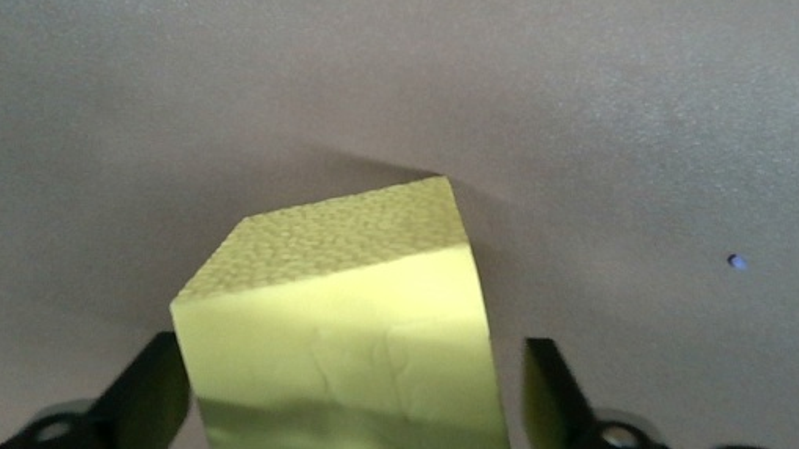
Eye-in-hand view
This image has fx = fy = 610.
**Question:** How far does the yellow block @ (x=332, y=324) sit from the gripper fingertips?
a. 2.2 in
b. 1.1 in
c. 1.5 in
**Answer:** a

